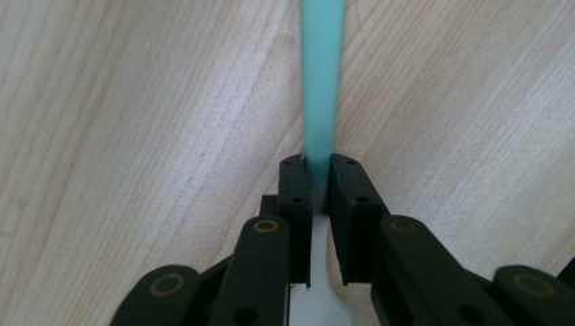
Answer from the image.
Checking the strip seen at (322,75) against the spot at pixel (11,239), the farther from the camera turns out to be the spot at pixel (11,239).
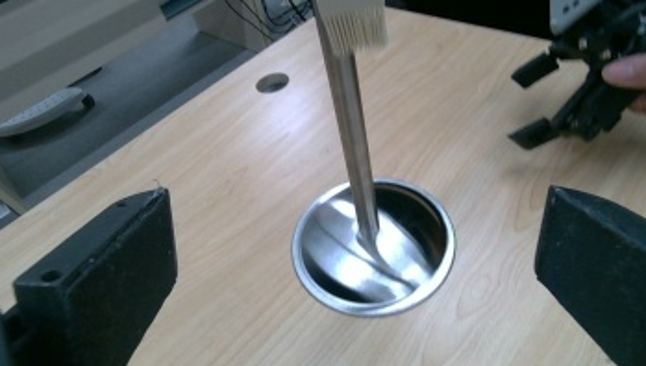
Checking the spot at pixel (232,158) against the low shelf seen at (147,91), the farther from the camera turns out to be the low shelf seen at (147,91).
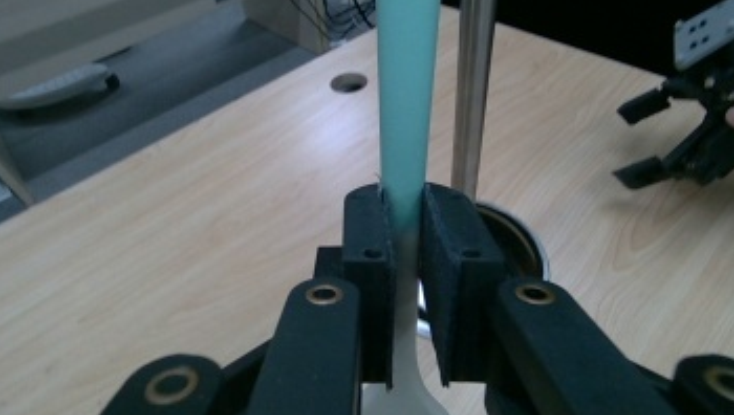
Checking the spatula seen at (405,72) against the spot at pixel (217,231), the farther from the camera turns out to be the spot at pixel (217,231).
